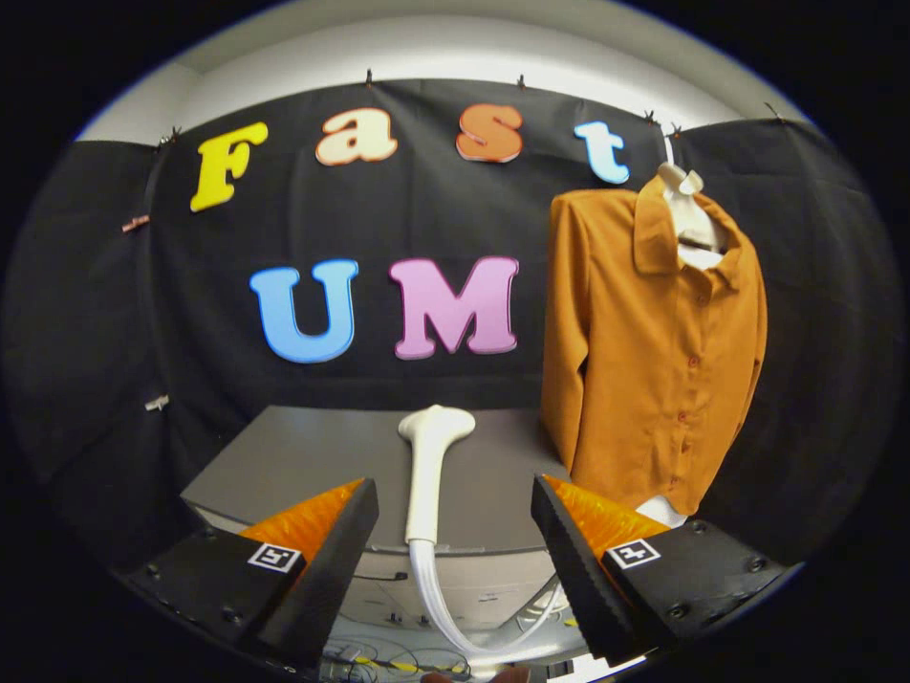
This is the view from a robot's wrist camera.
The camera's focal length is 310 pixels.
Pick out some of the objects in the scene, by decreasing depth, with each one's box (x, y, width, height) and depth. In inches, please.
1. pink letter M: [390, 256, 128, 104]; 34.2 in
2. blue letter U: [249, 259, 109, 105]; 29.1 in
3. white garment steamer head: [398, 405, 77, 138]; 16.5 in
4. orange shirt: [541, 176, 226, 339]; 14.3 in
5. white clothes hanger: [658, 162, 68, 107]; 12.7 in

